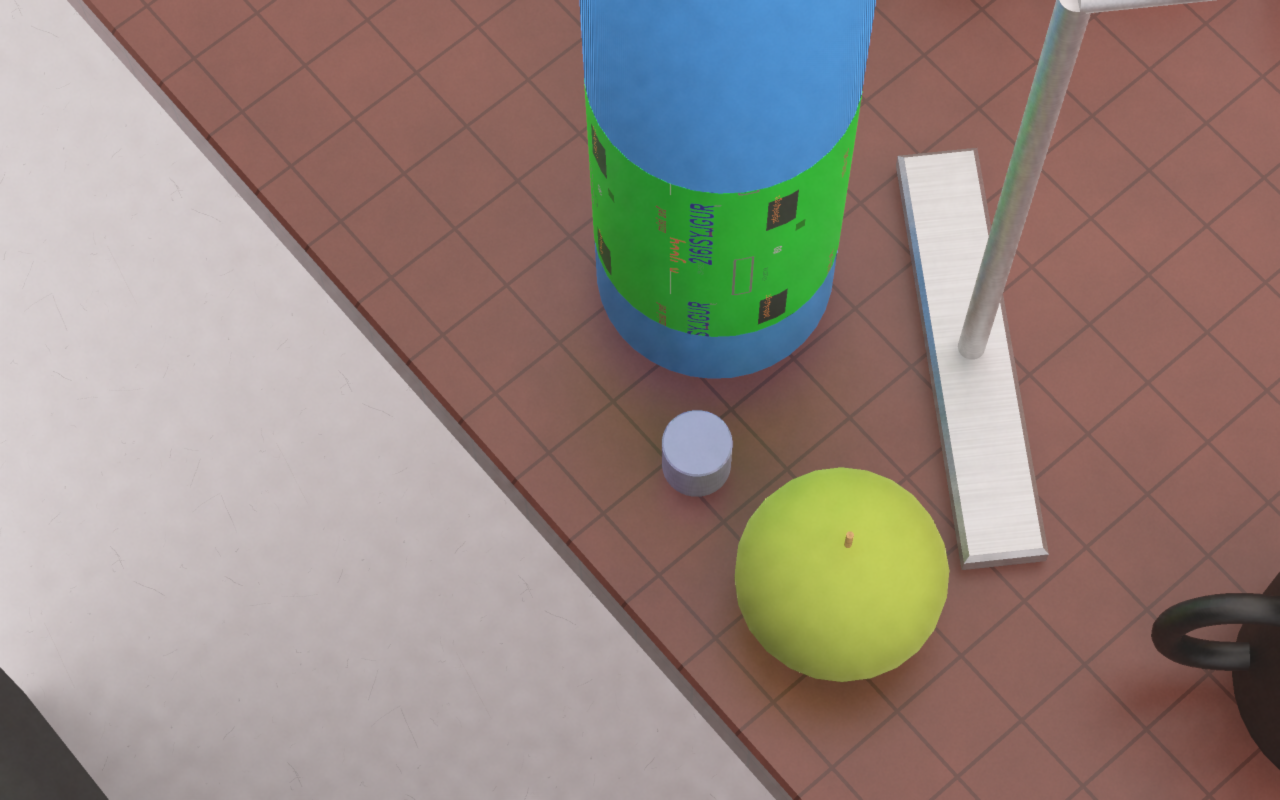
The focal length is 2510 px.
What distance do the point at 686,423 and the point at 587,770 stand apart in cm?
82.9

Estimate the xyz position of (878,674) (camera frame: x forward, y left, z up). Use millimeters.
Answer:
(845, -80, -92)

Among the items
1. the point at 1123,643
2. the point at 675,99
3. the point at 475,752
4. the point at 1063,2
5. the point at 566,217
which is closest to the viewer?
the point at 1063,2

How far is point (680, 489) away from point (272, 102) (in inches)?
8.72

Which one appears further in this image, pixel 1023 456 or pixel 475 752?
pixel 475 752

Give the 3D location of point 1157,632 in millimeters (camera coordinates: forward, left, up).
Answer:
(823, -170, -76)

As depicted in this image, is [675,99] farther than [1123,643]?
No

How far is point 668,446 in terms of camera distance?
34.74 inches

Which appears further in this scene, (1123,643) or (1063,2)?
(1123,643)

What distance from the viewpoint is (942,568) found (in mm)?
839

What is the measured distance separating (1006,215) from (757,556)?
14.0 cm

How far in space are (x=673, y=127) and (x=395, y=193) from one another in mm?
231

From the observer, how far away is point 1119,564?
35.01 inches

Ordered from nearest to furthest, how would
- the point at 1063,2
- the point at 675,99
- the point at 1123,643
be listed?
the point at 1063,2 < the point at 675,99 < the point at 1123,643

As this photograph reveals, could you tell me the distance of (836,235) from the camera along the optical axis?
0.863 m

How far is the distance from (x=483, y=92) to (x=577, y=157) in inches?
1.80

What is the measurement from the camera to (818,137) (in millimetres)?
758

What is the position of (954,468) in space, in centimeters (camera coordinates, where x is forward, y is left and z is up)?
(89.0, -11.2, -2.4)

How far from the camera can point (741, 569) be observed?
33.19 inches

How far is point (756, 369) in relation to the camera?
0.915m

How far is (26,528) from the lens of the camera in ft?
5.715

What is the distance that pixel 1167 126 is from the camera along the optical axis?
0.951 meters

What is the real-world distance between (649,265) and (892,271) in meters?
0.129
